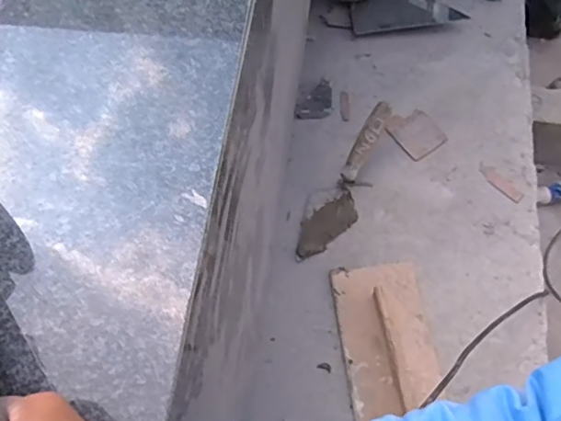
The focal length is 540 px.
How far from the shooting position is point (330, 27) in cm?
101.9

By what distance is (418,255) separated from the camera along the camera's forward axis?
0.824m

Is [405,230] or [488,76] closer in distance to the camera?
[405,230]

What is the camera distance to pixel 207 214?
37.4 centimetres

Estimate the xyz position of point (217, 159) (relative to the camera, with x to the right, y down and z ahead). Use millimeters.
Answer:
(-46, -37, 388)

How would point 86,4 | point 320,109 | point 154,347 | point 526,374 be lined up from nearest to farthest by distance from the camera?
point 154,347 < point 86,4 < point 526,374 < point 320,109

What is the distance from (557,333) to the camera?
1301 mm

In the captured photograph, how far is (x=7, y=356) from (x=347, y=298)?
0.525 metres

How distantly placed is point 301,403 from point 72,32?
55.8cm

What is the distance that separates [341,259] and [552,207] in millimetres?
912

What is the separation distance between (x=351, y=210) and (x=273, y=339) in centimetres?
23.7

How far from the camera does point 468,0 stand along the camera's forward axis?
1022 mm

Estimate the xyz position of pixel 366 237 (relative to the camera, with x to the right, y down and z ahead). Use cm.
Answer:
(13.5, 4.3, 84.1)

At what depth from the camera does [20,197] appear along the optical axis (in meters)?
0.386

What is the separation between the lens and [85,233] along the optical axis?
371 mm

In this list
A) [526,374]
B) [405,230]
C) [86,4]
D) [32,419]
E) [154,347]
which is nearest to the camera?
[32,419]

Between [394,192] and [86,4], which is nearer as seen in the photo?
[86,4]

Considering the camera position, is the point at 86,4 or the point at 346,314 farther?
the point at 346,314

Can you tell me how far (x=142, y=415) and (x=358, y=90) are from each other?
75.5 centimetres

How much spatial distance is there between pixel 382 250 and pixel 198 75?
49.6 cm

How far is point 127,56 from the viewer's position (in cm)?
43.4

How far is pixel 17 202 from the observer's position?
0.384m

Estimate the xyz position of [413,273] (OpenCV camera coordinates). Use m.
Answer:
(0.201, 0.095, 0.811)
